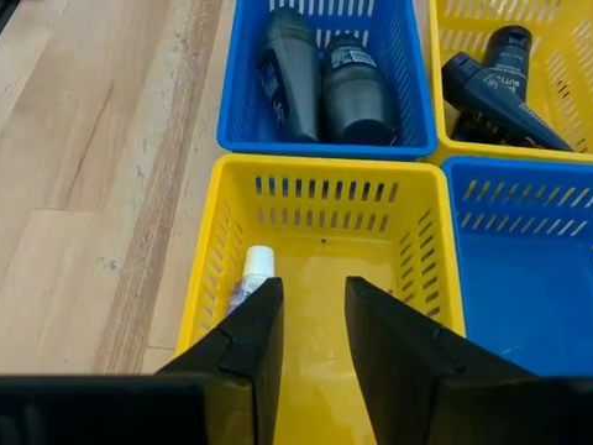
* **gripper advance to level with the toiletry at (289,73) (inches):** 6.7
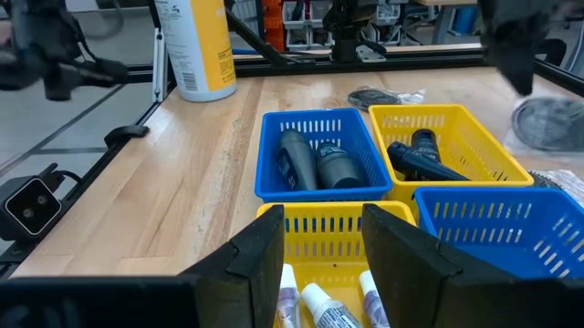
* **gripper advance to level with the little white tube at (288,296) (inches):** 2.2
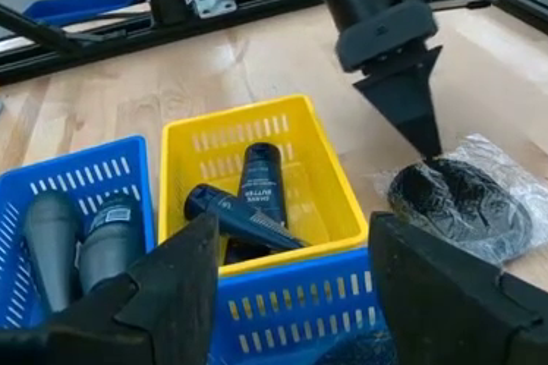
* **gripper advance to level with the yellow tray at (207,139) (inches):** 9.8
